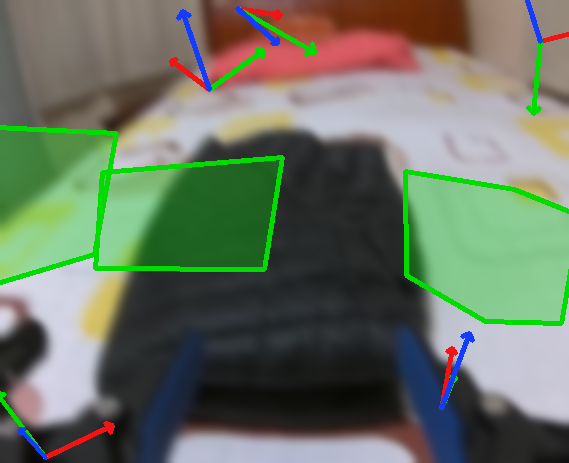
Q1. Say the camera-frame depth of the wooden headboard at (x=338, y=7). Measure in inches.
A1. 62.3 inches.

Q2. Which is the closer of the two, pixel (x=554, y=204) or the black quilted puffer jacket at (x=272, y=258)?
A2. The black quilted puffer jacket at (x=272, y=258).

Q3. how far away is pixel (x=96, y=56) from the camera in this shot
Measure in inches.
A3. 68.6 inches.

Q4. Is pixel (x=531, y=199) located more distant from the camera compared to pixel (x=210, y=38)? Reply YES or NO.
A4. NO.

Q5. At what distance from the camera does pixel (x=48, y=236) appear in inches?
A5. 21.5 inches.

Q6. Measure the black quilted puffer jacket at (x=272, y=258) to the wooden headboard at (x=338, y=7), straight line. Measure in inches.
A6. 69.8 inches.

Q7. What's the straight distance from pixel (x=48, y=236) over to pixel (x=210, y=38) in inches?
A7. 61.3 inches.

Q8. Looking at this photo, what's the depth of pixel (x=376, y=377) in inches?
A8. 8.0 inches.

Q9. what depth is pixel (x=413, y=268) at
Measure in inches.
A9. 11.1 inches.

